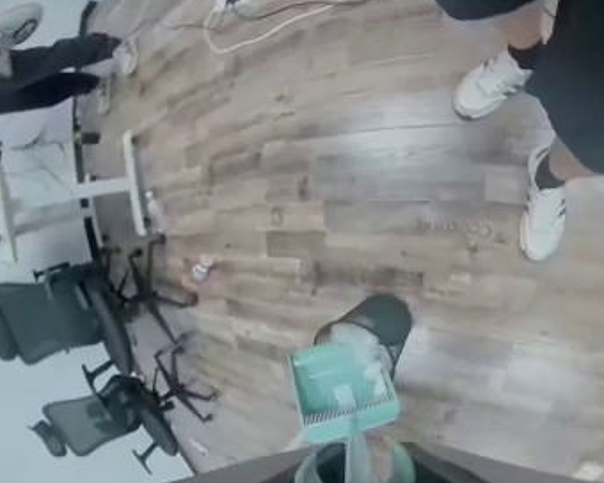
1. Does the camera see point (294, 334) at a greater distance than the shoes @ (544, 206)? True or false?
True
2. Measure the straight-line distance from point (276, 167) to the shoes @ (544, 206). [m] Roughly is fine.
The distance is about 0.82 metres.
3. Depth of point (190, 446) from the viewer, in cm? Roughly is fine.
245 centimetres.
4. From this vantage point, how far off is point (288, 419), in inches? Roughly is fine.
Roughly 49 inches from the viewpoint.
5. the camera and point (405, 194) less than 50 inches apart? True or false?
True
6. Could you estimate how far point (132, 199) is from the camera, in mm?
About 1522 millimetres from the camera.
